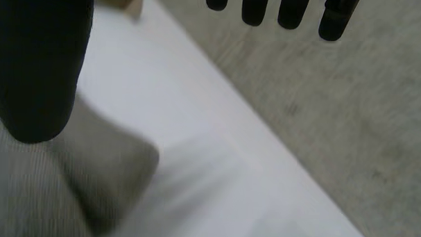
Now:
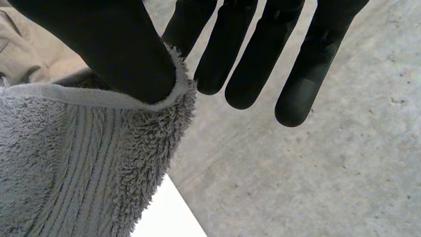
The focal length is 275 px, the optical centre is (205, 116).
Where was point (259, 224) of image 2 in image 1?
[316, 87]
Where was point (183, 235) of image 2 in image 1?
[226, 107]
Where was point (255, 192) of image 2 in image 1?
[310, 49]
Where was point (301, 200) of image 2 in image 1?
[374, 46]
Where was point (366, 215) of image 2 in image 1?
out of view
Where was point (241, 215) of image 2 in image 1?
[293, 81]
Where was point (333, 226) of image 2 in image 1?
out of view
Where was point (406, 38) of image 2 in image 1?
out of view
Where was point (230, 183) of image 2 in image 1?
[277, 44]
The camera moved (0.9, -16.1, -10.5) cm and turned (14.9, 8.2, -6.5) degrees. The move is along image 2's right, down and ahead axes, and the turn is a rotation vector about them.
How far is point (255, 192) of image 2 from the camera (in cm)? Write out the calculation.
Match in image 1: (310, 49)
Lens distortion: small
With the camera's turn undone = (310, 49) rotated by (-14.9, -8.2, 6.5) degrees = (267, 132)
Shift in y = 132 - 192 = -60 px
Pixels from centre = 132 - 116 = 16 px
Depth = (focal length * move down - pixels from centre * move ahead) / shift = (275 * (-16.1) - 16 * (-10.5)) / (-60) = (-4427.5 - (-168)) / (-60) = -4259.5 / (-60) = 71.0 cm
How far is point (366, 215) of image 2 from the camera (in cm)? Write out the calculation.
Match in image 1: out of view, so can't triangulate
Depth: about 59.2 cm
